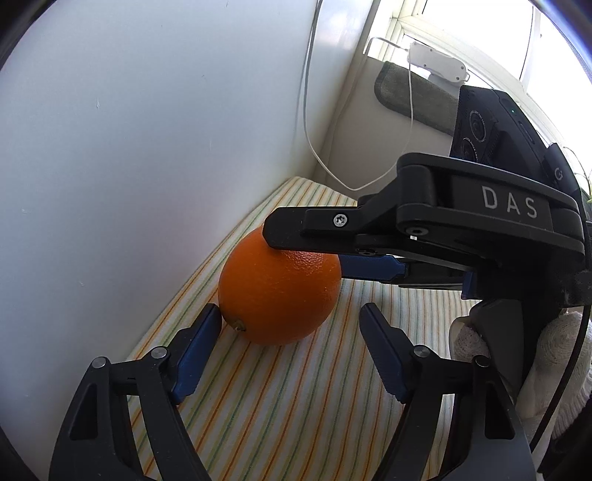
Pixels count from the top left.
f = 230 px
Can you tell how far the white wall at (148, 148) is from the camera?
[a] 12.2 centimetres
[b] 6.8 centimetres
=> [b] 6.8 centimetres
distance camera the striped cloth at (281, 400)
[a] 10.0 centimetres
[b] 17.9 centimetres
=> [a] 10.0 centimetres
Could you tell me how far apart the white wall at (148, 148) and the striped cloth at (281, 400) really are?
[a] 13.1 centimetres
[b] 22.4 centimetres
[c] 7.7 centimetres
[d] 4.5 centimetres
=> [a] 13.1 centimetres
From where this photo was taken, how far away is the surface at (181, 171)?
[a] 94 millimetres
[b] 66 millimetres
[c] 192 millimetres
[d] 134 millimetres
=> [a] 94 millimetres
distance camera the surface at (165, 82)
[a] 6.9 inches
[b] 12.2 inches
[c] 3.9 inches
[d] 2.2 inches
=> [d] 2.2 inches
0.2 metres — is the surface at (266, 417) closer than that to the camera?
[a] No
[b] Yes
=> [b] Yes
